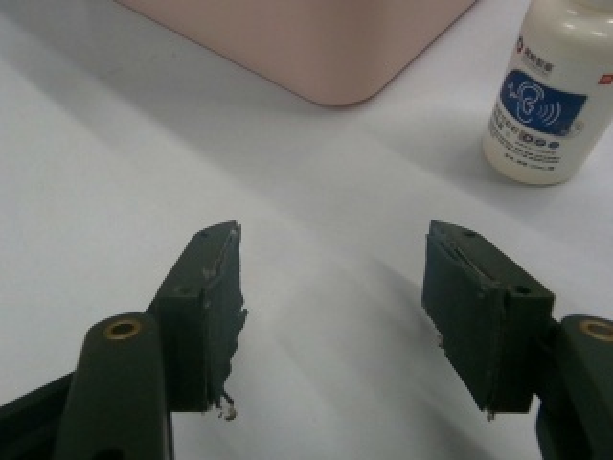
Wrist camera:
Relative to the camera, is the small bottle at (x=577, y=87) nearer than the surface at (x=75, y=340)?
yes
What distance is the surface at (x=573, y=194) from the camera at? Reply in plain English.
The camera is separated from the surface at (x=573, y=194) by 13.0 centimeters.
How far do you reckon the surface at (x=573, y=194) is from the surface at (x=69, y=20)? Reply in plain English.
The surface at (x=69, y=20) lies at a distance from the surface at (x=573, y=194) of about 25.0 centimeters.
